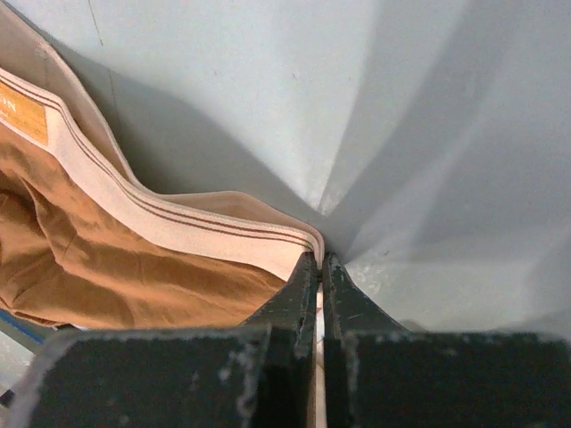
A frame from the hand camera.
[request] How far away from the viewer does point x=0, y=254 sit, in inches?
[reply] Somewhere near 9.4 inches.
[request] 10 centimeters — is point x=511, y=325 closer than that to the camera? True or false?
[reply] false
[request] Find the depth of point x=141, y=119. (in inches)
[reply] About 6.2 inches.
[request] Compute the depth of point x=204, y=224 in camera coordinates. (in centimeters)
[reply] It's 15.3 centimeters away.
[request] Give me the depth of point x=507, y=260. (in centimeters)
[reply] It's 11.3 centimeters away.
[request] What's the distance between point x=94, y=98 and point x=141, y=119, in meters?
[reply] Around 0.024 meters.
